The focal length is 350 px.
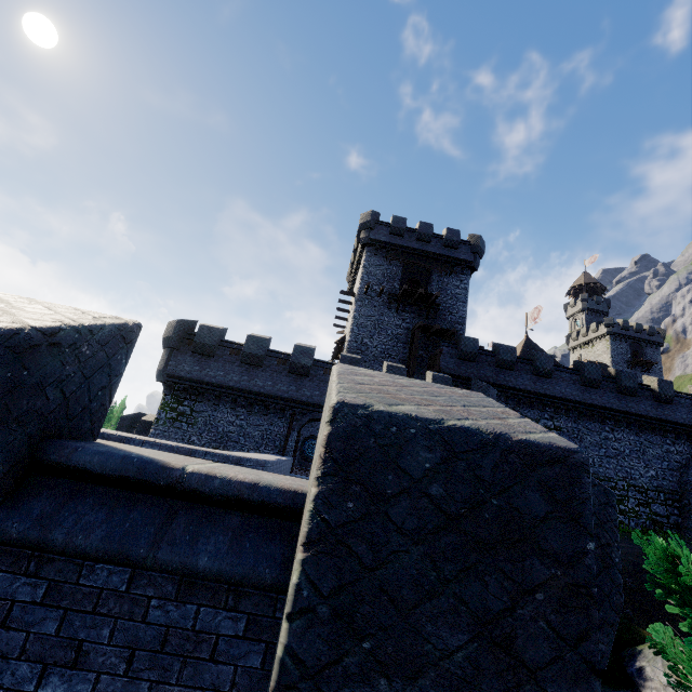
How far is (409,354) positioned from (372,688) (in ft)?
90.1

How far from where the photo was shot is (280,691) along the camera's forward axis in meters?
1.33

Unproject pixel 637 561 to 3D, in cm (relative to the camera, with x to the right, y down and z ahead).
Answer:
(1407, 1041, 1670)

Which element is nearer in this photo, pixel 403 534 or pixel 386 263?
pixel 403 534

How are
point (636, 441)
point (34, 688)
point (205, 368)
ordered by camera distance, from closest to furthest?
point (34, 688)
point (205, 368)
point (636, 441)

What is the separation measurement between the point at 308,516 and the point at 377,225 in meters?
32.2

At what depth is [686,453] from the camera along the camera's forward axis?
1045 inches

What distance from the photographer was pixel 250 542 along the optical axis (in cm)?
199

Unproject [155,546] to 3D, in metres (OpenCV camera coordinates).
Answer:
(-1.04, 1.09, 1.88)

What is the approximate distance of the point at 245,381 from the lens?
21.3 metres

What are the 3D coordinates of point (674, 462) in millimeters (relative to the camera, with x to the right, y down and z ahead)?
(24882, 8813, 26234)

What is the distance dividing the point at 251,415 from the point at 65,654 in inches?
789

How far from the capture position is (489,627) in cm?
147

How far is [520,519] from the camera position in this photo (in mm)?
1614

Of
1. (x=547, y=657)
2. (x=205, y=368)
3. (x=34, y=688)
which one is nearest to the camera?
(x=547, y=657)

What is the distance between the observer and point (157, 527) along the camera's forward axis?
195cm

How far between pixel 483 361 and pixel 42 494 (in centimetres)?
2742

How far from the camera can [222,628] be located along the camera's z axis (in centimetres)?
193

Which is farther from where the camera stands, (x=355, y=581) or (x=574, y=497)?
(x=574, y=497)

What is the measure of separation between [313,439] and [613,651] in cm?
3071

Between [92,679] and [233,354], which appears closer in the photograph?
[92,679]

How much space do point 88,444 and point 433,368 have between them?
85.6 feet

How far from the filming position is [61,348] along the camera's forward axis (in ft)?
6.80
